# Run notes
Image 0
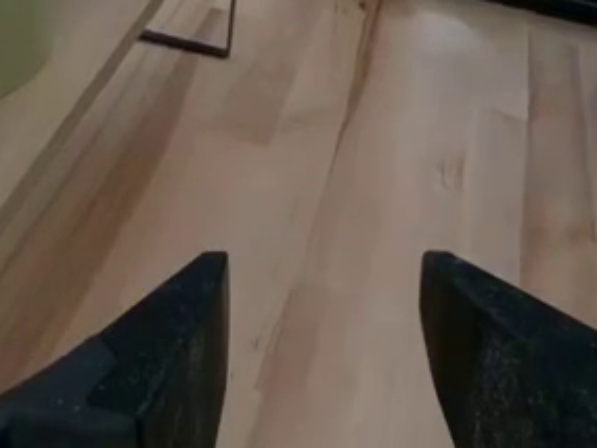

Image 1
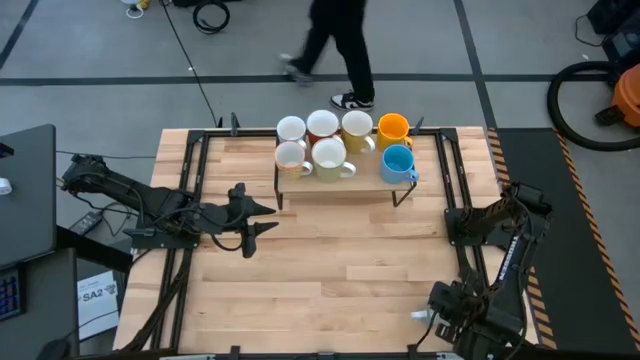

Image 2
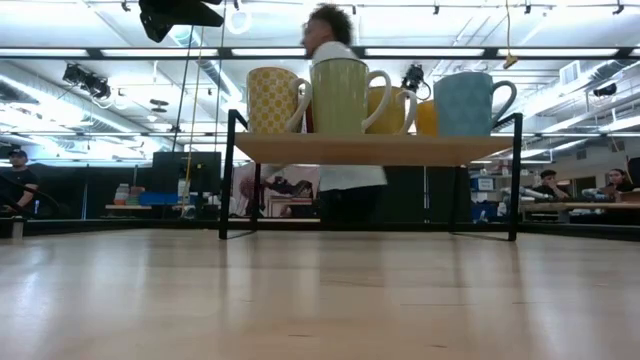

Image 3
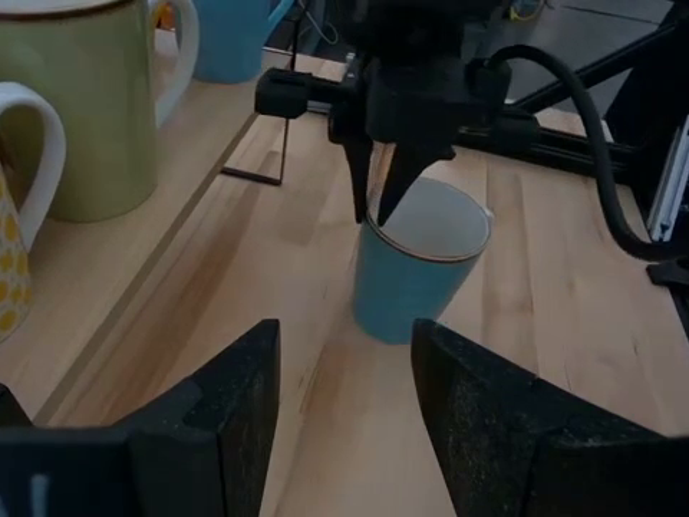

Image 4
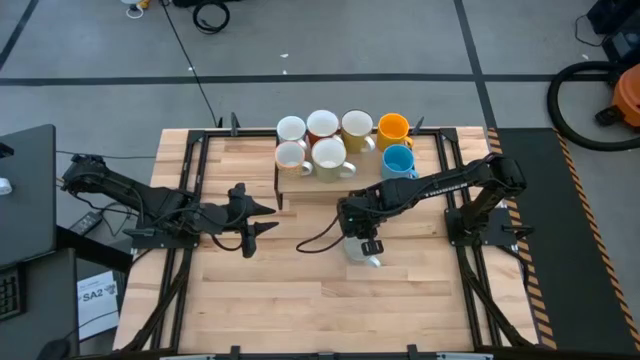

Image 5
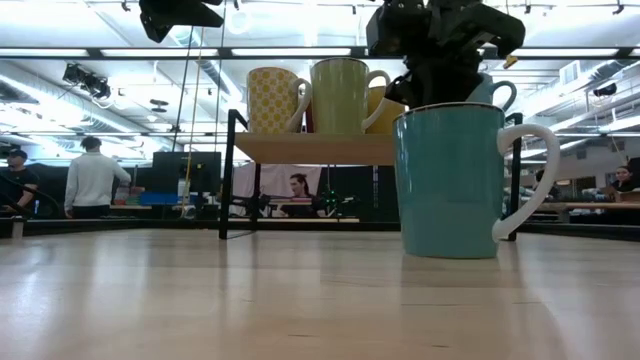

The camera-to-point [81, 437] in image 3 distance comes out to 0.033 m.
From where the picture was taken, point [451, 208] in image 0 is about 0.469 m away.
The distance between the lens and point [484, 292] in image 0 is 0.090 m.
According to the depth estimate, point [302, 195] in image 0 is 0.457 m from the camera.
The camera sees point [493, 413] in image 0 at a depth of 0.083 m.
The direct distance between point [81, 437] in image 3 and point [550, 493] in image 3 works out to 0.053 m.
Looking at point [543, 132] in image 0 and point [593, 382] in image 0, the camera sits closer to point [593, 382] in image 0.
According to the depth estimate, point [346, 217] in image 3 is 0.527 m from the camera.
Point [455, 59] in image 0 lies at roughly 0.580 m from the camera.
